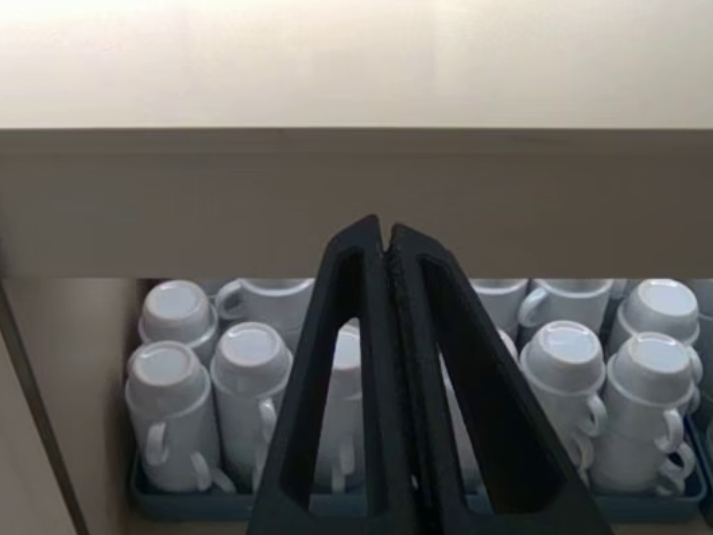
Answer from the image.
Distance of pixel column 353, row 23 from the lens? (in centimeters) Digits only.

51.2

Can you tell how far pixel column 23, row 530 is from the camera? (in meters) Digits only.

0.648

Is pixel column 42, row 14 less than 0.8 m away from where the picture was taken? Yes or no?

Yes.

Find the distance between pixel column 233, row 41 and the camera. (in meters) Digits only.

0.492

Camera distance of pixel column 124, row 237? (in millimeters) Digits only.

475

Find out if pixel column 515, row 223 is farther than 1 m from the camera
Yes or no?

No.

